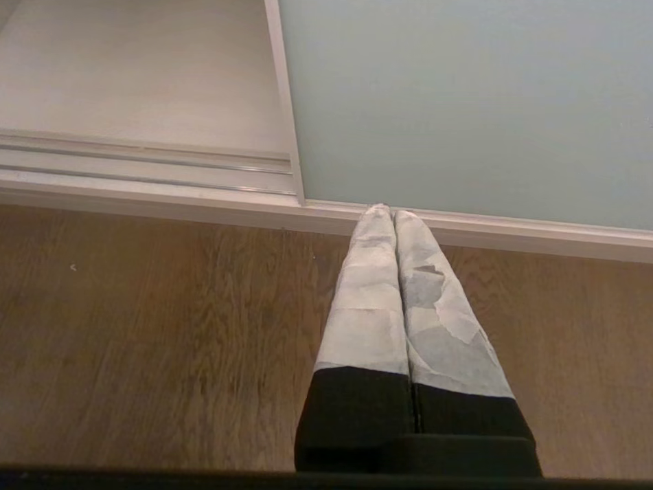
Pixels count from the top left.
[request] Which is nearer in depth, the spot at pixel (161,28) or the wooden floor located at (114,327)?
[reply] the wooden floor located at (114,327)
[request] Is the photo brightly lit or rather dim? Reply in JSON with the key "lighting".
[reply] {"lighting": "rather dim"}
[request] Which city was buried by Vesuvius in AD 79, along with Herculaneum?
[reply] Pompeii
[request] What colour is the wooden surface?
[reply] The wooden surface is brown.
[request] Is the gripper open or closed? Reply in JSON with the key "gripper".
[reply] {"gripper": "closed"}
